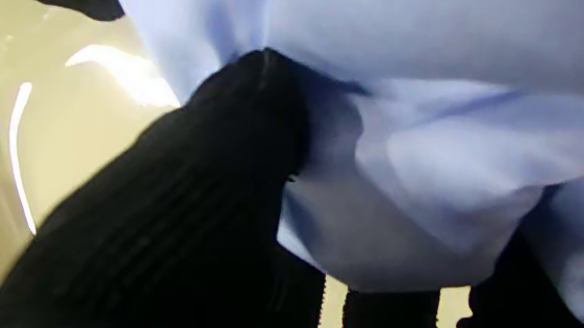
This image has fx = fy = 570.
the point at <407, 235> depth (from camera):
10 centimetres
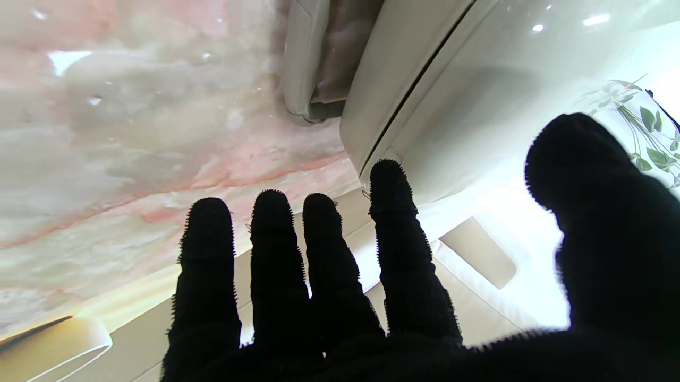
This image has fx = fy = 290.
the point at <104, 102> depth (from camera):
14 centimetres
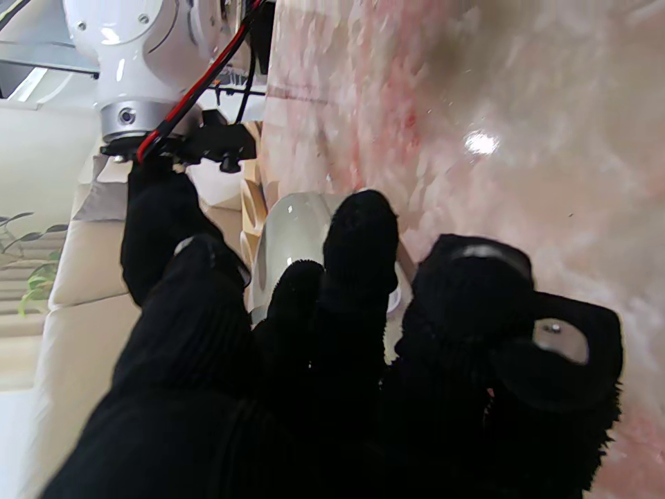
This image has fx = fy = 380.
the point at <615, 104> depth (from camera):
16 centimetres
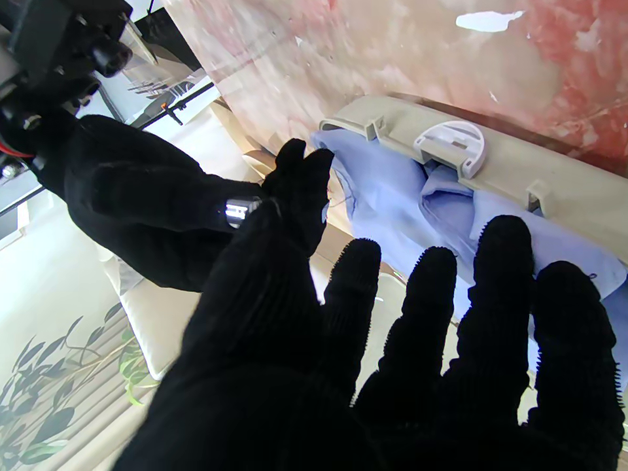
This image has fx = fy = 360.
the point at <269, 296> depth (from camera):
7 centimetres
